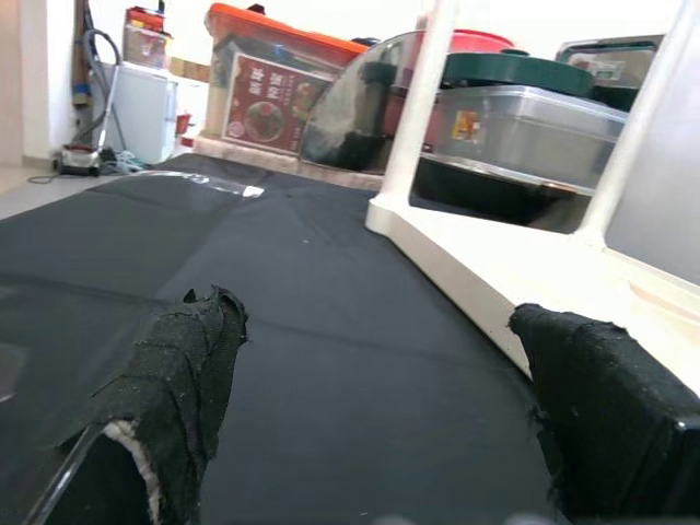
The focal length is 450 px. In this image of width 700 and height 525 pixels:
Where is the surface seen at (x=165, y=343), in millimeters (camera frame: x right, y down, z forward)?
(-31, 13, 72)

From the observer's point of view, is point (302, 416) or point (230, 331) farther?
point (302, 416)

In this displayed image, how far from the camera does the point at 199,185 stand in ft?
1.87

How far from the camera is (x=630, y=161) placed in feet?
1.90

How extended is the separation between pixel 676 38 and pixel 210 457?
67.8 cm

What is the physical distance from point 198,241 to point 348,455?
25.8 cm

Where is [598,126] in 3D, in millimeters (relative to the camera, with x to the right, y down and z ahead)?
(433, -240, 781)

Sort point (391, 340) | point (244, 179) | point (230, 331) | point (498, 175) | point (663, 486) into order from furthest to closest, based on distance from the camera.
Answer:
point (498, 175) > point (244, 179) > point (391, 340) > point (230, 331) > point (663, 486)

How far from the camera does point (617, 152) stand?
591mm

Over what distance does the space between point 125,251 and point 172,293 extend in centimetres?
7.6

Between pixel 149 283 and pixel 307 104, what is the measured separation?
2.716ft

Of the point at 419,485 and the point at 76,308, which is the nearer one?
the point at 419,485

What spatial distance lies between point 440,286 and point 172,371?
366mm

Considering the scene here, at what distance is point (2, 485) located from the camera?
145 mm

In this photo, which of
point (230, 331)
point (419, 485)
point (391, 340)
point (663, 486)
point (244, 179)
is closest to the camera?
point (663, 486)

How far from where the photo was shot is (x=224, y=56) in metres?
0.98

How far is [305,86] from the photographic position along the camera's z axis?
101.7cm

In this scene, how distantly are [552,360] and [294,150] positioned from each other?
102.5 centimetres

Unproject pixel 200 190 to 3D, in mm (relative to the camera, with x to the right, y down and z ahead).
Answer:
(-190, -88, 549)

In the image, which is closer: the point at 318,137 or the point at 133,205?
the point at 133,205

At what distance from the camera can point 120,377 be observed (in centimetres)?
6.4

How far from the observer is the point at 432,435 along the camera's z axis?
21.8cm

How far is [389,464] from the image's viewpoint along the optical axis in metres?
0.19
